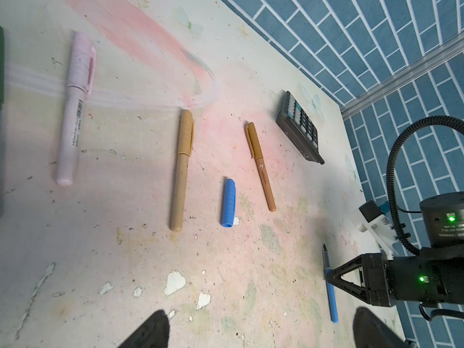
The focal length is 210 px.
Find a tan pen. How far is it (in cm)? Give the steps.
Location: (181, 171)
Edge pixels: (176, 231), (188, 110)
Apparent size = √((188 − 176)² + (231 − 110)²) = 122 px
Physical size ≈ 13.9 cm
Distance from the camera = focal length × physical size / apparent size = 210 × 13.9 / 122 = 23.9 cm
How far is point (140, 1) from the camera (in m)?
0.270
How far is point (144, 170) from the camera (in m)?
0.213
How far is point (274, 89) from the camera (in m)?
0.450
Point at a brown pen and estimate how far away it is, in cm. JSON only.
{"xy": [261, 166], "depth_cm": 33.3}
